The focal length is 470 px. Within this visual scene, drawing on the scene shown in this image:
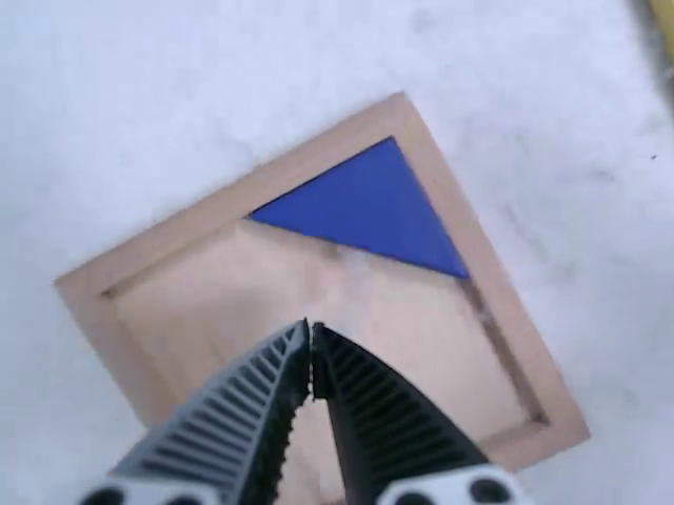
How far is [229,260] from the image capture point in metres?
0.145

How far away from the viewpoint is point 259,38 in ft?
0.450

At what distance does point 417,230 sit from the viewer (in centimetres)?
13.7

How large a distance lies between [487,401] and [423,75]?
0.101 m

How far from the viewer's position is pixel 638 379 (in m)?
0.150

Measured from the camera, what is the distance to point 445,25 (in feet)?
0.448

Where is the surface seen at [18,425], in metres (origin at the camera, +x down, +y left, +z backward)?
(0.055, 0.103, -0.153)

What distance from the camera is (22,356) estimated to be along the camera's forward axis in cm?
15.0

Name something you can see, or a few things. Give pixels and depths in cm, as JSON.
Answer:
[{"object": "dark blue triangle", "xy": [369, 205], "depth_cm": 13.6}, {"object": "square wooden tray", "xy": [483, 264], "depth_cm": 13.9}]

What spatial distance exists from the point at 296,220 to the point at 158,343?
0.058 m

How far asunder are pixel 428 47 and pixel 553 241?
0.224ft

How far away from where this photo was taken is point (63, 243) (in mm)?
145

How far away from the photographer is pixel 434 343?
0.483 feet

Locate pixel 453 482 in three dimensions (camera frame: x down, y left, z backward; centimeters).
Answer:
(3.6, -1.8, -7.5)

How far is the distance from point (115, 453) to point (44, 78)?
11.8 cm
